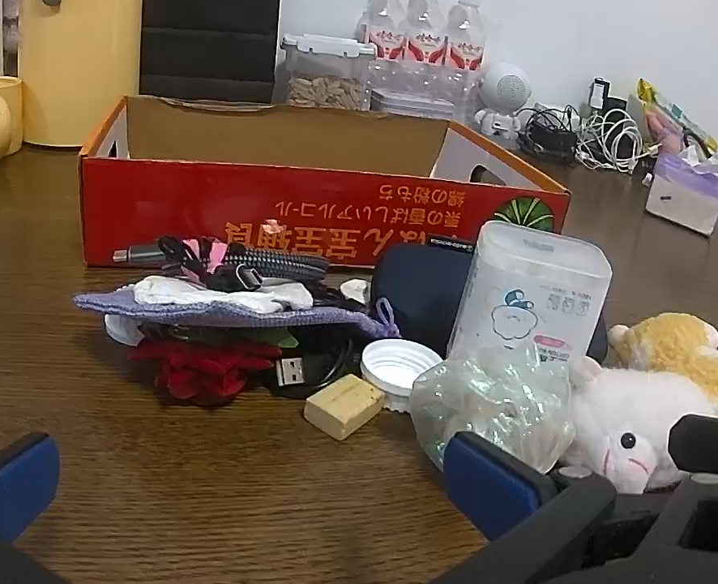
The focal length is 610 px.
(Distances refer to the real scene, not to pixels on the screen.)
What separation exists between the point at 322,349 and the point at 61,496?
134 millimetres

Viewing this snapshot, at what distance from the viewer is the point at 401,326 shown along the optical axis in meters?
0.314

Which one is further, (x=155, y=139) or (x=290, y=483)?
(x=155, y=139)

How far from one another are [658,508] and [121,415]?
21.3cm

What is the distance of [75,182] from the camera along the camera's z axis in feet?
1.589

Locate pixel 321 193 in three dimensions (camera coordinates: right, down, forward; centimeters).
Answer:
(-2.2, -5.9, 36.0)

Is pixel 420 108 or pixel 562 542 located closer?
pixel 562 542

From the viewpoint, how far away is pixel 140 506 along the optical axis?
199mm

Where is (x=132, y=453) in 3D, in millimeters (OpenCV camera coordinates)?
(-88, 64, 222)

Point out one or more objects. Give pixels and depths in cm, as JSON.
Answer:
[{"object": "red box", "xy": [322, 216], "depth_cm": 36.8}, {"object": "tan block", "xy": [344, 408], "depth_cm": 25.4}, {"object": "white cap", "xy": [392, 364], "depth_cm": 28.0}, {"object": "red flower", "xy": [199, 371], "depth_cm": 24.0}, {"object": "purple pouch", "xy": [224, 309], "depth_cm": 23.2}]

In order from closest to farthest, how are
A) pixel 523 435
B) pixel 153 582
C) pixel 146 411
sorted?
pixel 153 582 < pixel 523 435 < pixel 146 411

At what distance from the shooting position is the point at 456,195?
383 mm

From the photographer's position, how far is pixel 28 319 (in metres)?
0.287

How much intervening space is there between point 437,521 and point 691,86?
111.8cm

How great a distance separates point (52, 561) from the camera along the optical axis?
16.7cm

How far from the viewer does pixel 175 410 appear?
25.0 cm

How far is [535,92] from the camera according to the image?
948 mm

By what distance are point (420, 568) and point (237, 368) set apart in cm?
11.2
